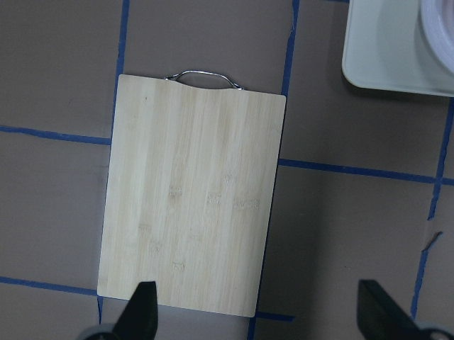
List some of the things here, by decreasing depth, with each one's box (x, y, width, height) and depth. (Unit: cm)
1. wooden cutting board: [98, 75, 187, 242]; 47.8 cm
2. white plastic tray: [342, 0, 112, 96]; 45.6 cm

